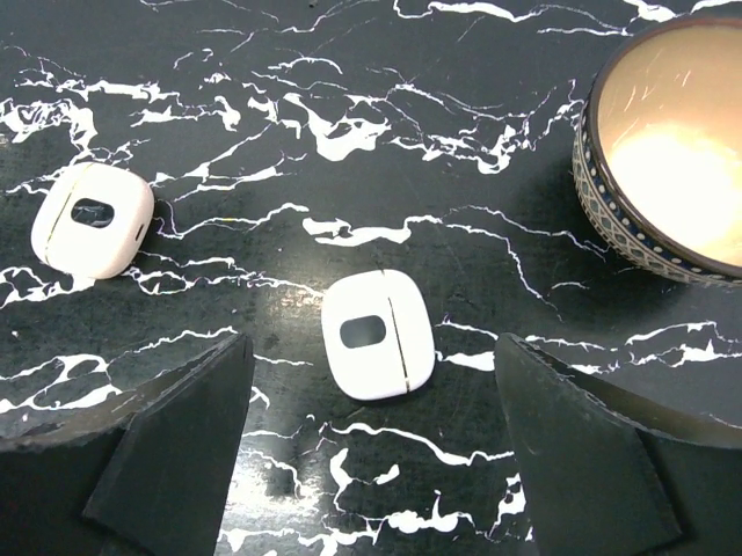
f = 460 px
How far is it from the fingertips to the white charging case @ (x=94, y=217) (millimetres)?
141 millimetres.
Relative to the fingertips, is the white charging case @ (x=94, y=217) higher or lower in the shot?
Higher.
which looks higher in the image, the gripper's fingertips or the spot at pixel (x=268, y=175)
The spot at pixel (x=268, y=175).
